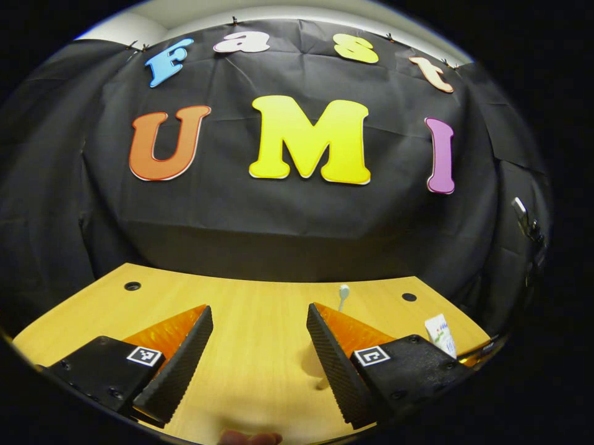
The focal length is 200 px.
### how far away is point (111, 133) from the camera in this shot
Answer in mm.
About 367 mm.

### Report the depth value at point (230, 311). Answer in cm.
About 36.8 cm.

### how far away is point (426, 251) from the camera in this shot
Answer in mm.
About 593 mm.

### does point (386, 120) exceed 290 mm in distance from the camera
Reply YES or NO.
YES.

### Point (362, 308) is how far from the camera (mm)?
About 426 mm.

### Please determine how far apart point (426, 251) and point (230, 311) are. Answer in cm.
About 65.6 cm.

